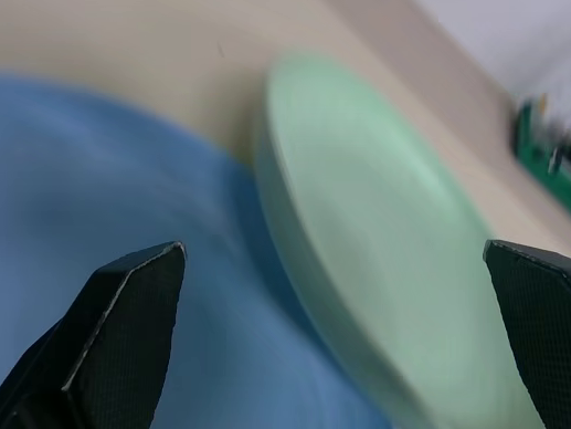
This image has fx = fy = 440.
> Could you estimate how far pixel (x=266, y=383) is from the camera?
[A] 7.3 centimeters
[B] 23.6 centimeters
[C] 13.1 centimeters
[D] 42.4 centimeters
C
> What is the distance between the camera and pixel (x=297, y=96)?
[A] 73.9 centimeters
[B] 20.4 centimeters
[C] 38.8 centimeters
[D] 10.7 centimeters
B
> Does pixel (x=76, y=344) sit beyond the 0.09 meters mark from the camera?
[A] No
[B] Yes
A
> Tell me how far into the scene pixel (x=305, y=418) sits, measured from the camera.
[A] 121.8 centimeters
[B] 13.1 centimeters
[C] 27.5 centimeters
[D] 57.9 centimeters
B
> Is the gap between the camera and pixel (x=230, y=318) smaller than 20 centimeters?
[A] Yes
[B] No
A
